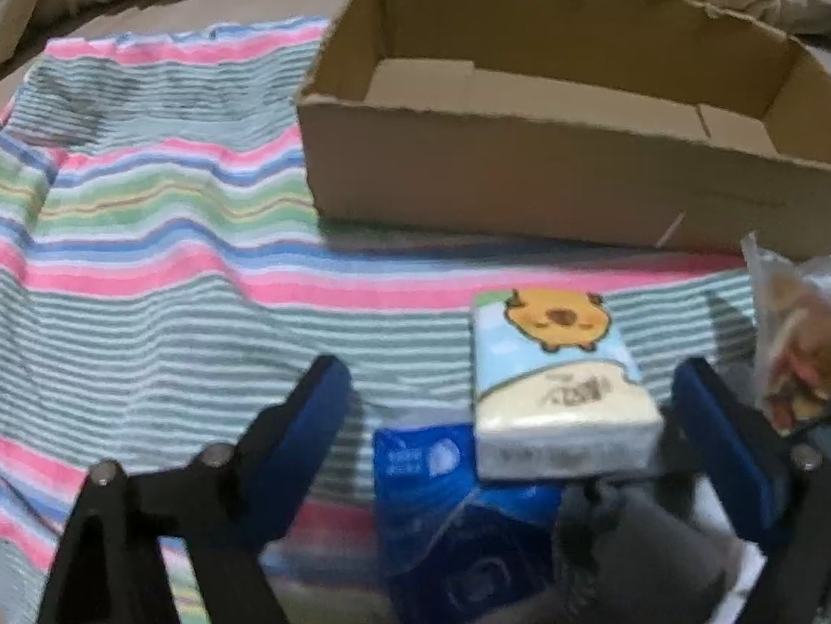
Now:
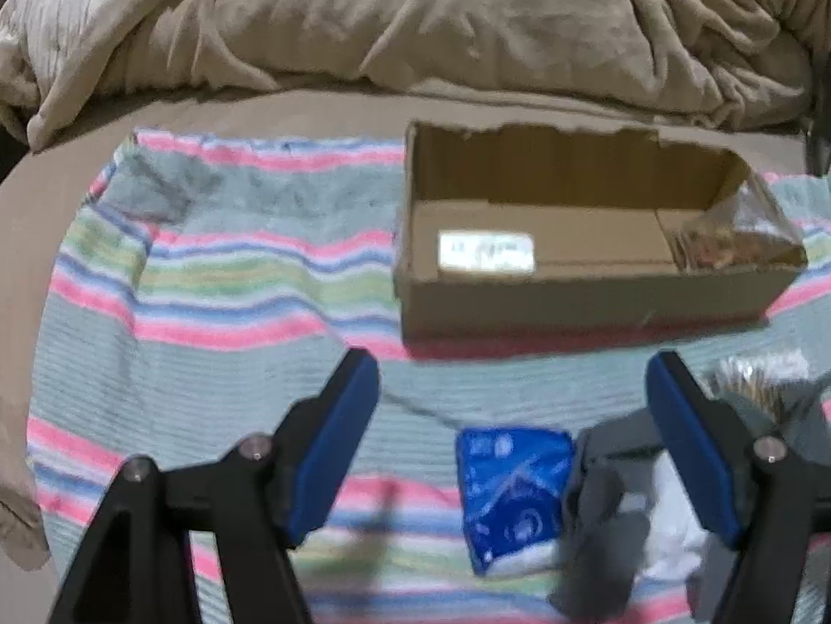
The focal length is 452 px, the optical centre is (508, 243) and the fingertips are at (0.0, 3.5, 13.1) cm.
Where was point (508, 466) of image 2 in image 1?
[451, 491]
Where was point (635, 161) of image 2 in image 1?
[671, 32]
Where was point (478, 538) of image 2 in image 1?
[404, 607]
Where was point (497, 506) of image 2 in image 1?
[435, 554]
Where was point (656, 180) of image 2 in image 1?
[699, 65]
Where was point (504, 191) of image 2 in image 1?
[496, 56]
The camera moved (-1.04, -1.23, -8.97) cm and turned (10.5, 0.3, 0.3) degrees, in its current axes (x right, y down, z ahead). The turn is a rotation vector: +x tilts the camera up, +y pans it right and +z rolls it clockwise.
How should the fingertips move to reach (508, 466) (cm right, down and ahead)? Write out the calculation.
Match in image 1: (451, 491)
Lens distortion: large, but it mostly cancels out here
Without the rotation = (451, 491) rotated by (-10.5, -0.3, -0.3) degrees = (443, 613)
Disparity in y = 613 - 466 = 147 px
Pixels from centre = 613 - 243 = 370 px
Depth = (focal length * move down - pixels from centre * move ahead) / disparity = (452 * (-1.23) - 370 * (-8.97)) / 147 = (-555.96 - (-3318.9)) / 147 = 2762.94 / 147 = 18.8 cm
Right of the camera ≈ 0.0 cm
Down from the camera ≈ 10.2 cm
Offset = (right, down, depth) - fingertips = (0.0, 10.2, 18.8) - (0.0, 3.5, 13.1) = (0.0, 6.7, 5.7) cm
Would the fingertips close on that exact spot? no
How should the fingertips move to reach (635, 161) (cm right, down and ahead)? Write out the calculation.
Match in image 1: (671, 32)
Lens distortion: too large to triangulate
Depth ≈ 32.4 cm
Right of the camera ≈ 9.5 cm
Down from the camera ≈ -6.1 cm
Offset = (right, down, depth) - fingertips = (9.5, -6.1, 32.4) - (0.0, 3.5, 13.1) = (9.5, -9.6, 19.3) cm
Would the fingertips close on that exact spot? no
